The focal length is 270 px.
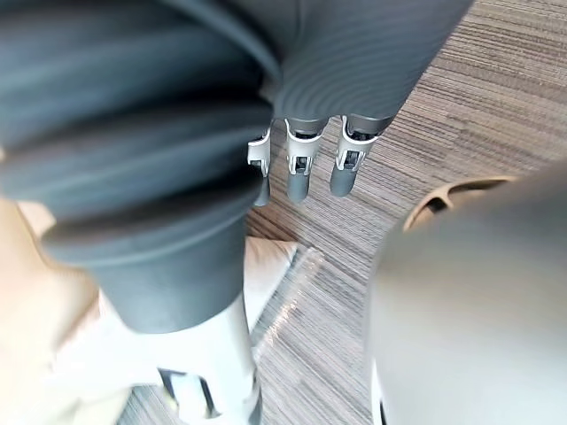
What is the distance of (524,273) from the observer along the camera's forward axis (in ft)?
0.27

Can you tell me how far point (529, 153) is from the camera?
43.9 cm

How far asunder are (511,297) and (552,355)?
0.02 meters

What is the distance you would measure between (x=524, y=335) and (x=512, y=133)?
527mm

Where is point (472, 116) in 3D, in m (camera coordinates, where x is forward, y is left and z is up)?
(0.480, -0.347, 0.191)

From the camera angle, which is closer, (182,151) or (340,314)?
(182,151)

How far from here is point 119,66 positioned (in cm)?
3.8

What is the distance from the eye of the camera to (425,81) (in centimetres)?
52.0

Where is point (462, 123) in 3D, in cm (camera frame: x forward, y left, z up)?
(48.7, -33.3, 18.1)

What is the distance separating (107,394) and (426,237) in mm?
937

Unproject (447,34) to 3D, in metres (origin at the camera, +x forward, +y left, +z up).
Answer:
(0.068, -0.043, 0.048)

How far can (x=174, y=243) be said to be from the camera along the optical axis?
53 millimetres

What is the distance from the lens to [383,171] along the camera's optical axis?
1.786ft

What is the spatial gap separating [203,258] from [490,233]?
9.6 centimetres

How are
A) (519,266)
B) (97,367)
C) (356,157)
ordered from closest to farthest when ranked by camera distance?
(519,266) → (356,157) → (97,367)

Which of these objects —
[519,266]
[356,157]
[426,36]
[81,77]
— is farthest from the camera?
[356,157]

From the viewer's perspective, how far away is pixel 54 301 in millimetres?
474

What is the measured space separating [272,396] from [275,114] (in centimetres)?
69.8

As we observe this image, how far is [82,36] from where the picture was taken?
35 mm

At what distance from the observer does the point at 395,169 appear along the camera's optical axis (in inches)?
20.99

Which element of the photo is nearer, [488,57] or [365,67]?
[365,67]

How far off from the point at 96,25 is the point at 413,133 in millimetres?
586

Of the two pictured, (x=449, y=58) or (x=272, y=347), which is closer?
(x=449, y=58)
